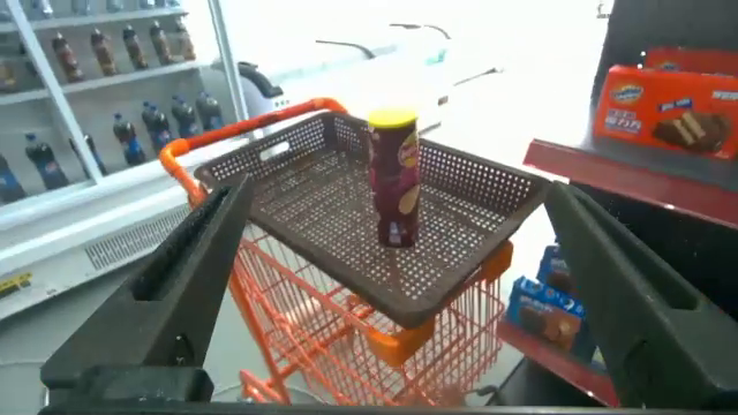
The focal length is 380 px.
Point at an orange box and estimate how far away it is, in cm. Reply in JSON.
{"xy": [670, 110], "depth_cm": 52.9}
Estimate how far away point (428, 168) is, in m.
0.72
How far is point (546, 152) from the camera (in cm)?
58.2
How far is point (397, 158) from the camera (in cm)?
49.8
